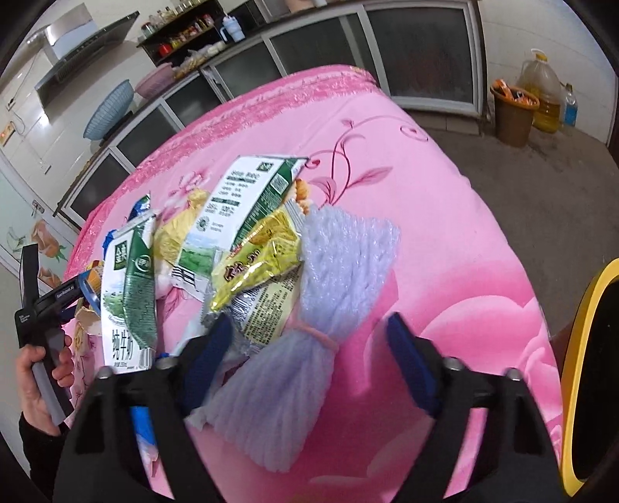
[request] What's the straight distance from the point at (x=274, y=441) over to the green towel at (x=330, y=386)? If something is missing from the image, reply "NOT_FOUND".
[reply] NOT_FOUND
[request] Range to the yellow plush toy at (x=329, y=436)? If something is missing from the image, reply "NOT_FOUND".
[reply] NOT_FOUND
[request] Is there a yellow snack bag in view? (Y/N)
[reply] Y
